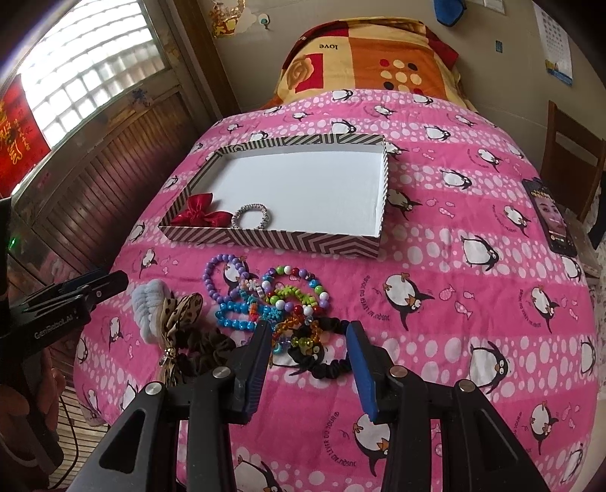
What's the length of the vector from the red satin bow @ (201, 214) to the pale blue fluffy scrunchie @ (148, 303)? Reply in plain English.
The 3D distance between the red satin bow @ (201, 214) and the pale blue fluffy scrunchie @ (148, 303) comes to 15.8 centimeters.

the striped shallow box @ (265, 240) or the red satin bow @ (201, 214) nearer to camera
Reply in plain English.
Weighing the striped shallow box @ (265, 240) against the red satin bow @ (201, 214) for camera distance, the nearer is the striped shallow box.

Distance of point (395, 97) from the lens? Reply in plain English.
Along the camera's viewing axis, point (395, 97) is 40.3 centimeters out.

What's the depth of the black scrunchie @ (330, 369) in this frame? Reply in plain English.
The estimated depth of the black scrunchie @ (330, 369) from the camera is 18.7 centimeters.

